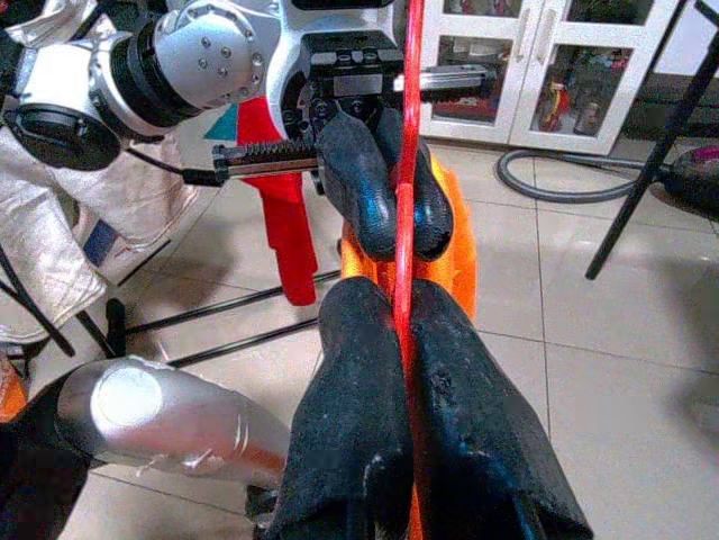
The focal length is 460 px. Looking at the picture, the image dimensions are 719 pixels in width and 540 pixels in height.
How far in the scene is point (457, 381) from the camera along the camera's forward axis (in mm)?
65

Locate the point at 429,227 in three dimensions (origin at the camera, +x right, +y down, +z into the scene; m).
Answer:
(0.017, -0.008, 0.106)

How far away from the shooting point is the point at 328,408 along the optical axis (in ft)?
0.200

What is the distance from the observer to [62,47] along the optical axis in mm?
289

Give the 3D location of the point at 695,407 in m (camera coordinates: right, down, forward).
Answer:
(0.736, 0.319, 0.973)

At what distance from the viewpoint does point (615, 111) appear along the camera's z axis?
1426 millimetres

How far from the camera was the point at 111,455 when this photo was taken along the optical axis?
0.405 meters

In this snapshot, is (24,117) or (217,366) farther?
(217,366)

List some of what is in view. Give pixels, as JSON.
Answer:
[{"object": "hanger", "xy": [404, 203]}]

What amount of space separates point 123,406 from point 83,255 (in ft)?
1.538

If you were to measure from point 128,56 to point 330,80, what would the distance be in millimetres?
180

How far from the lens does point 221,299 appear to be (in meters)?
1.213

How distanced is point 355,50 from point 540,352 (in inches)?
40.91

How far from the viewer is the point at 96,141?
302 millimetres

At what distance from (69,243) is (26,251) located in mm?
60

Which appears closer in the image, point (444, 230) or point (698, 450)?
point (444, 230)

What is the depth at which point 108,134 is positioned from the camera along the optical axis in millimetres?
305

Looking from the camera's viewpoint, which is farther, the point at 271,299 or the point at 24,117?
the point at 271,299
